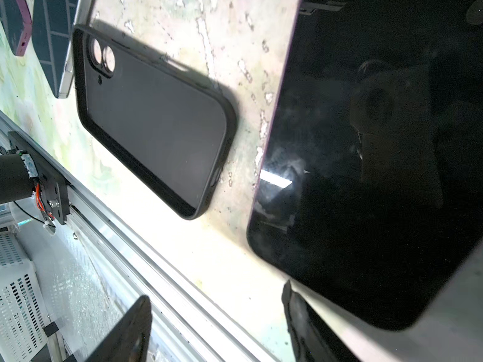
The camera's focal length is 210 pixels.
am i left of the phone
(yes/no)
Yes
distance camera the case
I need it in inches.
5.4 inches
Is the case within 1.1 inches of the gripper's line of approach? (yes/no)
No
